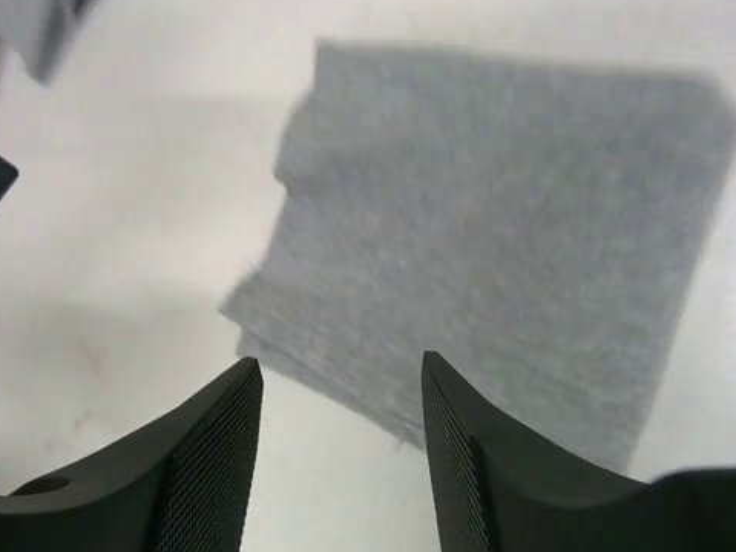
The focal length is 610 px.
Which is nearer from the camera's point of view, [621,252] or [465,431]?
[465,431]

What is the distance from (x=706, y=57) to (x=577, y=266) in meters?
0.10

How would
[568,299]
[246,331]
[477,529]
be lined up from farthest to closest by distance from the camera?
[246,331] → [568,299] → [477,529]

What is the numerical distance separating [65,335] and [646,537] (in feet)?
1.64

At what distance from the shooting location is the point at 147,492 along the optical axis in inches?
2.84

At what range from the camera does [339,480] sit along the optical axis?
310 millimetres

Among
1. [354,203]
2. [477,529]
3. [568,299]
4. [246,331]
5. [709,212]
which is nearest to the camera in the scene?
[477,529]

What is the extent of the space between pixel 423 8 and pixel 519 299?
17.3 centimetres

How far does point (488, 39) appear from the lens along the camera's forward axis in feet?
1.01

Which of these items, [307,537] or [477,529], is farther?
[307,537]

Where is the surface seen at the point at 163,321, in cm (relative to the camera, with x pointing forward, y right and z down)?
(40.7, -13.9, 3.1)

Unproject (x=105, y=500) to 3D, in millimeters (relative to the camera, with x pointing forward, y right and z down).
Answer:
(65, -29, 25)

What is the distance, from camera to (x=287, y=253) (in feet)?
1.17

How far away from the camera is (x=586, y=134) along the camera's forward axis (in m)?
0.27

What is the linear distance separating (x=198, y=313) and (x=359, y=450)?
0.15m

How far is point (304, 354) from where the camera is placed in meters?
0.34

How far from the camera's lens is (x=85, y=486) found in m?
0.07

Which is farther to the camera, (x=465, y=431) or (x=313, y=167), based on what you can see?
(x=313, y=167)

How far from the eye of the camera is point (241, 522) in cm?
12.3

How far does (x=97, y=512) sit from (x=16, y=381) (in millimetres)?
515

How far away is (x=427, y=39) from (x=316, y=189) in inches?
4.03

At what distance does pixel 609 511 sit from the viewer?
4.1cm

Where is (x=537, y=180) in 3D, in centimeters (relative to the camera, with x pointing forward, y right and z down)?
(28.2, 7.9, -4.4)
